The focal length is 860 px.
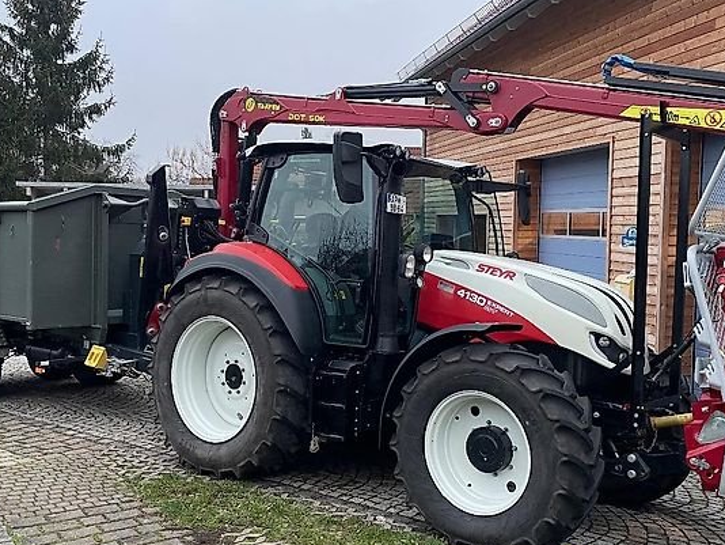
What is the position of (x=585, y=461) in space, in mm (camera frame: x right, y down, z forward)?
(1072, 908, 4135)

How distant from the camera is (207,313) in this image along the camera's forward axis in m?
5.77

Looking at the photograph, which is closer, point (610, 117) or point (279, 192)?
point (610, 117)

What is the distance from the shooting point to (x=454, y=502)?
457cm

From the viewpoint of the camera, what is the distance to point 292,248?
19.1 ft

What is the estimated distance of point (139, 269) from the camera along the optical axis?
7.60 m

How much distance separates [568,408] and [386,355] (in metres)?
1.32

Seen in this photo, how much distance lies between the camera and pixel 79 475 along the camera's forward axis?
593 centimetres

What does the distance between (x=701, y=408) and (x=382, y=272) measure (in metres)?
1.93

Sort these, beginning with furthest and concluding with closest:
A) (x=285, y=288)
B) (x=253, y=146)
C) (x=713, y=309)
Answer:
(x=253, y=146)
(x=285, y=288)
(x=713, y=309)

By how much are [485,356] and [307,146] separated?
7.40 feet

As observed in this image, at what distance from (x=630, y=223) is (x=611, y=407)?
458 centimetres

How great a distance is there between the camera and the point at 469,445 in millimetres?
4586

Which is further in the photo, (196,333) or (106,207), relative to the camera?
(106,207)

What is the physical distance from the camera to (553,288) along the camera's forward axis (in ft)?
16.0

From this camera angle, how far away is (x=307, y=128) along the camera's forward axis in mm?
6128

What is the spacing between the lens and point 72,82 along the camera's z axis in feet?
70.3

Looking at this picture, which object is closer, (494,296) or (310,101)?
(494,296)

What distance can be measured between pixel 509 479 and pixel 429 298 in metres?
1.28

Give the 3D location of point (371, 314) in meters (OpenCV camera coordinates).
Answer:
(0.05, 0.26, 5.33)

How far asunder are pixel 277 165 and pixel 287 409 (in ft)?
5.86

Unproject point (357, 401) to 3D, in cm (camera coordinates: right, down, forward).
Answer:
(-3, 79, 525)

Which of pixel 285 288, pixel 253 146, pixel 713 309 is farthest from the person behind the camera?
pixel 253 146
